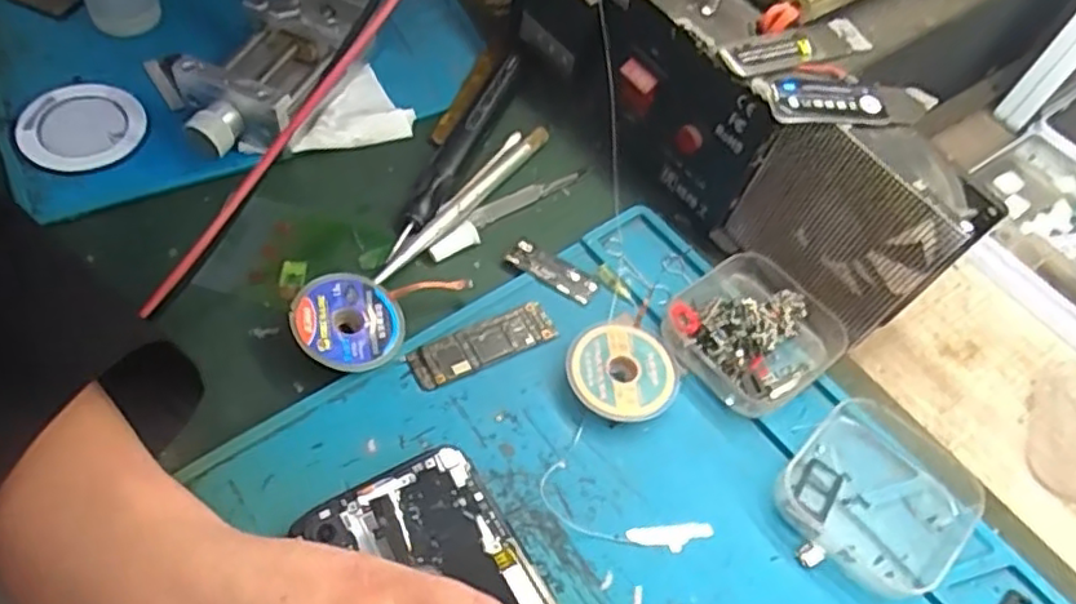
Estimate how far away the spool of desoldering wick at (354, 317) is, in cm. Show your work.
Edges: (288, 320), (404, 320)
Actual size ≈ 4.8 cm
Size in pixels = 404 − 288 = 116 px
Focal length ≈ 760 px
Depth = focal length × actual size ÷ size in pixels = 760 × 4.8 ÷ 116 = 31.4 cm
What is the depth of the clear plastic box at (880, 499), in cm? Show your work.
Edges: (796, 451), (955, 562)
Actual size ≈ 7.5 cm
Size in pixels = √((955 − 796)² + (562 − 451)²) = 194 px
Depth = focal length × actual size ÷ size in pixels = 760 × 7.5 ÷ 194 = 29.4 cm
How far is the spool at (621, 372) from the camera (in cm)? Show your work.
Edges: (565, 372), (678, 372)
Actual size ≈ 4.7 cm
Size in pixels = 678 − 565 = 113 px
Depth = focal length × actual size ÷ size in pixels = 760 × 4.7 ÷ 113 = 31.6 cm
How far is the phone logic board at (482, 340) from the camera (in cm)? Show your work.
Edges: (412, 374), (548, 316)
Actual size ≈ 6.3 cm
Size in pixels = √((548 − 412)² + (374 − 316)²) = 148 px
Depth = focal length × actual size ÷ size in pixels = 760 × 6.3 ÷ 148 = 32.4 cm
